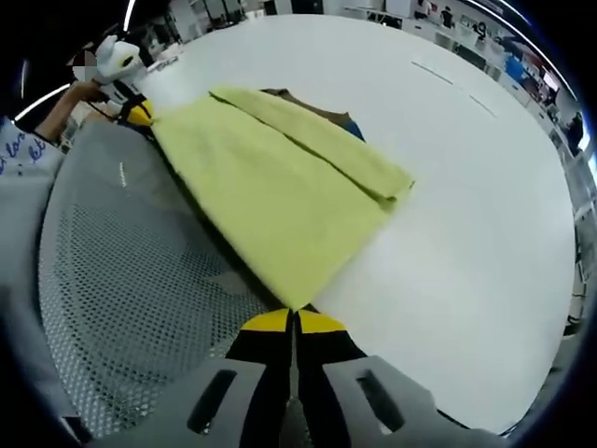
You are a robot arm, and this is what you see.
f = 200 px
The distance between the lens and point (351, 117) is 22.8 cm.
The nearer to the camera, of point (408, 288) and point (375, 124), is point (408, 288).
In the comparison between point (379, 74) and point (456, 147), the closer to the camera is point (456, 147).
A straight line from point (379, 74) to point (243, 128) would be 29.4 cm long.
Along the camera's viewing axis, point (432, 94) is 24.6 cm out.
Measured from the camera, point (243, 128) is 23.0 cm away.
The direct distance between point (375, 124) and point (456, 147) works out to 12.8 cm.
